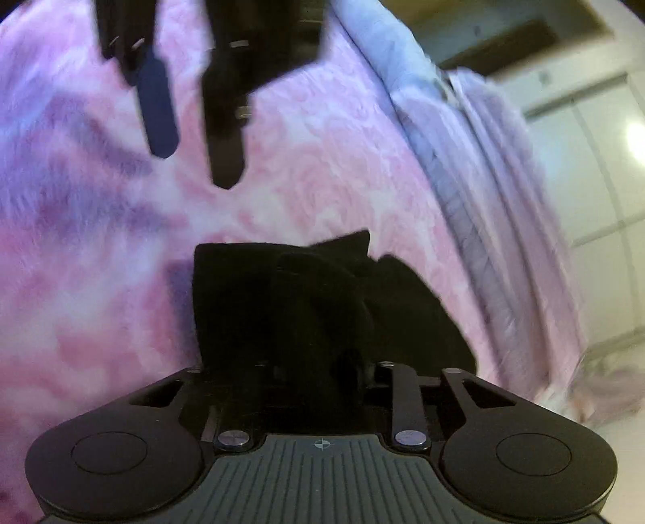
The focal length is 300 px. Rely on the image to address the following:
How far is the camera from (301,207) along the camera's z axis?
0.790ft

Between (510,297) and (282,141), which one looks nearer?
(282,141)

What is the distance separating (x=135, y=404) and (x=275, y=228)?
16.0cm

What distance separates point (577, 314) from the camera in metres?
0.494

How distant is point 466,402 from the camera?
67 millimetres

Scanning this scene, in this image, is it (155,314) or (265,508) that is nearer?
(265,508)

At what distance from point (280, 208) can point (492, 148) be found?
52.5 centimetres

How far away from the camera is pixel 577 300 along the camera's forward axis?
50.4 centimetres

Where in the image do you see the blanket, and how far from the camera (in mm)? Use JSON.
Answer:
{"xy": [81, 282], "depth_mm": 98}

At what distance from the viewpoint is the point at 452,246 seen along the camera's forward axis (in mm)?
574

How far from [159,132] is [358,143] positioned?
32.7 centimetres

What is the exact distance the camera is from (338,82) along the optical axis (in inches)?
16.95

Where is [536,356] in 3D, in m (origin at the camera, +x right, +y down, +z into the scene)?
(0.499, 0.196, 0.549)

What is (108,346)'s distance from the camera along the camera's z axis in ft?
0.330

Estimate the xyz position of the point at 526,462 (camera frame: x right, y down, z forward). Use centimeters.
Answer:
(4.1, 3.9, 4.1)

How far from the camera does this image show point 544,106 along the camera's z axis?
4.298 ft

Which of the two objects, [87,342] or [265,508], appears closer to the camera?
[265,508]

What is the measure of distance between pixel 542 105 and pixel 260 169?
210.8 cm
